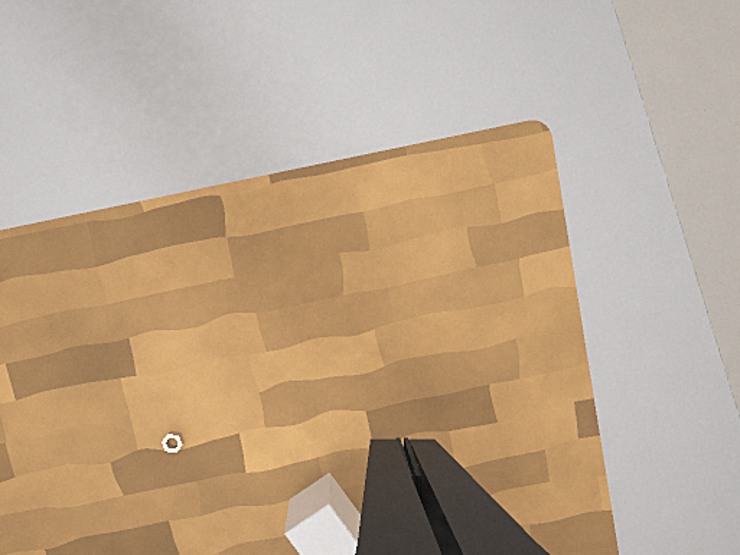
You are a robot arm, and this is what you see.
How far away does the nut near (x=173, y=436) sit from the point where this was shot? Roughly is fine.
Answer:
I'd say 37 centimeters.
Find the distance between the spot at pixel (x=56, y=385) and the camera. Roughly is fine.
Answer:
Roughly 37 centimeters from the viewpoint.
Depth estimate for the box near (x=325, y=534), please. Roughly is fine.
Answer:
Estimated at 35 centimeters.
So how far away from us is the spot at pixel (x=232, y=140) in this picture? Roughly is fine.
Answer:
The depth is 36 centimeters.
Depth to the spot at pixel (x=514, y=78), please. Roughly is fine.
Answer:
Its depth is about 37 centimeters.
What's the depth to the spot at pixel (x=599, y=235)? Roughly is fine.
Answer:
That's 39 centimeters.
